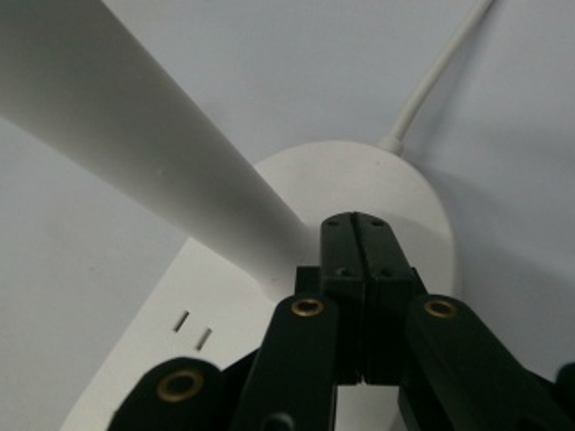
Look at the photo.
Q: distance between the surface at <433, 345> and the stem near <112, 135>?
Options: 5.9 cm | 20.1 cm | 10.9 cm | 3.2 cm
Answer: 5.9 cm
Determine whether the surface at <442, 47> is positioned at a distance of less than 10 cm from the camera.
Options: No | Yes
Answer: No
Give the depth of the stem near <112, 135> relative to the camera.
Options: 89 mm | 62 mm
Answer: 62 mm
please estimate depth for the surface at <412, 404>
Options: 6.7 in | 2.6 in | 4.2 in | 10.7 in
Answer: 2.6 in
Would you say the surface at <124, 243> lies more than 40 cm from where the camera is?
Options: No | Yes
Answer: No
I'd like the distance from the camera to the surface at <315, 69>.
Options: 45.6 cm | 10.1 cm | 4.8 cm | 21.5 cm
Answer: 21.5 cm
